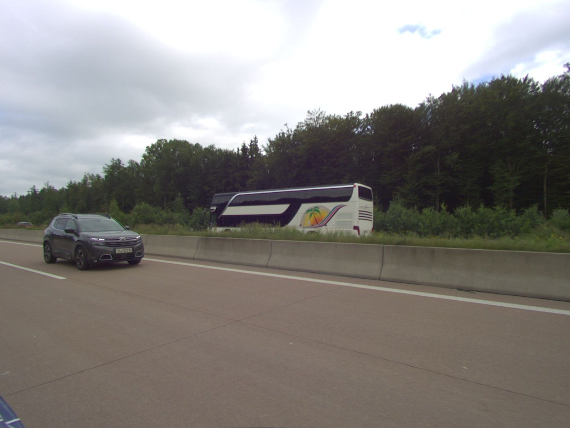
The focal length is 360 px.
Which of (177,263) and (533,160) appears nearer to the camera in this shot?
(177,263)

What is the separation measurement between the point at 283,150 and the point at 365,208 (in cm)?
5977

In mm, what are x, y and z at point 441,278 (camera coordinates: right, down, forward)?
(3322, 1324, 7767)

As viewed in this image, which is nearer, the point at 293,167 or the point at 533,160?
the point at 533,160

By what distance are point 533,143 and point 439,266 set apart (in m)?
60.6

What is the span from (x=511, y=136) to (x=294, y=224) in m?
56.5

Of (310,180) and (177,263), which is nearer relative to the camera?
(177,263)

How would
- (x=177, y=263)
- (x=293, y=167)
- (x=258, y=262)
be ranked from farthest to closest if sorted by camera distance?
(x=293, y=167) > (x=177, y=263) > (x=258, y=262)

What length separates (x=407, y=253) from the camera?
27.3 feet

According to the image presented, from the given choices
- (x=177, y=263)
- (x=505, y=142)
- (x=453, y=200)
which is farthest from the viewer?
(x=453, y=200)

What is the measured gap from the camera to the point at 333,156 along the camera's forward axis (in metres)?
72.5

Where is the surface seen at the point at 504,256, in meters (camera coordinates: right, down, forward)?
(4.27, 0.80, 7.18)

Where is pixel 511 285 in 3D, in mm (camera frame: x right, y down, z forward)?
(4260, 1303, 6951)

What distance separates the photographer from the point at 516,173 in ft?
191

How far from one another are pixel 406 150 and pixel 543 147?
74.1 feet

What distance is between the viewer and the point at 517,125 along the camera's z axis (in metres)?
55.3

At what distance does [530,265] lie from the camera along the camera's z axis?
6915 mm

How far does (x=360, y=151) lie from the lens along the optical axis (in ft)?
232

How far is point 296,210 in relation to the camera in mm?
24472

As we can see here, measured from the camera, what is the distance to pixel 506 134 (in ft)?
187

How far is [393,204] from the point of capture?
20915 millimetres

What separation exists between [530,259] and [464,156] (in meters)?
61.9

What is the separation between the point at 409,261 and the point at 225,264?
5.82 m
